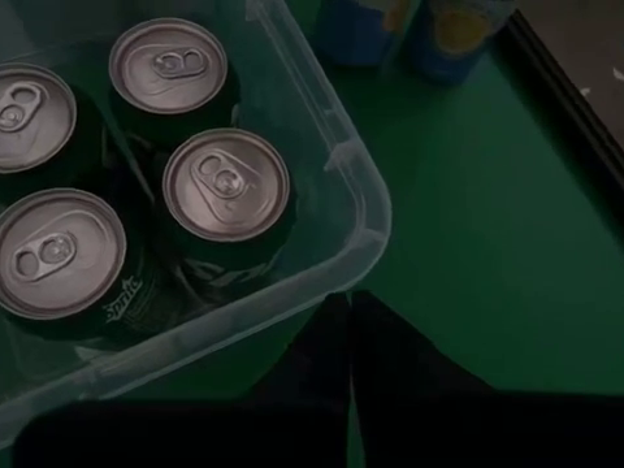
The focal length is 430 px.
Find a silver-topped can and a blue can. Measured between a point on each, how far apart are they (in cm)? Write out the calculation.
Silver-topped can: at (24, 129), depth ≈ 18.4 cm
Blue can: at (359, 27), depth ≈ 31.7 cm
Difference across the image ≈ 19.9 cm
Depth difference = 31.7 - 18.4 = 13.3 cm
Straight-line distance = √(difference across the image² + depth difference²) = √(19.9² + 13.3²) = 23.9 cm
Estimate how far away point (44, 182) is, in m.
0.182
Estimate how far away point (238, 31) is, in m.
0.207
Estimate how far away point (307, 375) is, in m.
0.064
